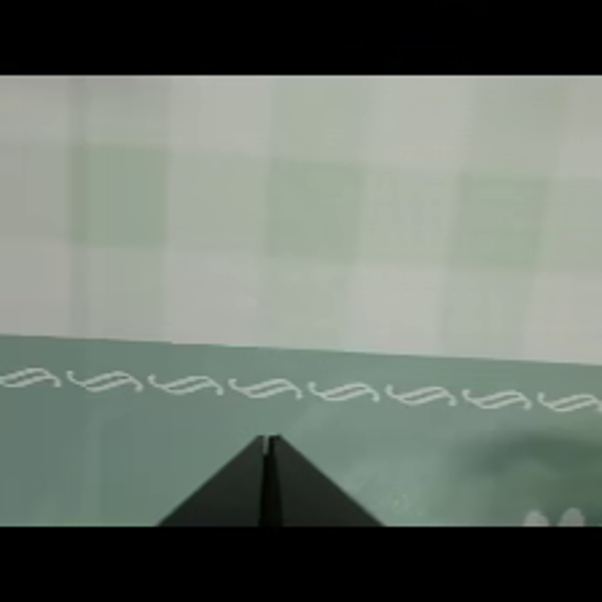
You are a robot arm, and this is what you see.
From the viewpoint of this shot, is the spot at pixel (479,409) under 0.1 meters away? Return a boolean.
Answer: false
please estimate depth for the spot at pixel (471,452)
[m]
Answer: 0.299 meters
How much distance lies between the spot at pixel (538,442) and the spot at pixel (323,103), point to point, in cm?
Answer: 18.8 centimeters
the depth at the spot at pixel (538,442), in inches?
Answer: 11.8 inches
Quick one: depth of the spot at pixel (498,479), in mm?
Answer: 303 millimeters
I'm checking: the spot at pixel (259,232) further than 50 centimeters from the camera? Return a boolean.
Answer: false
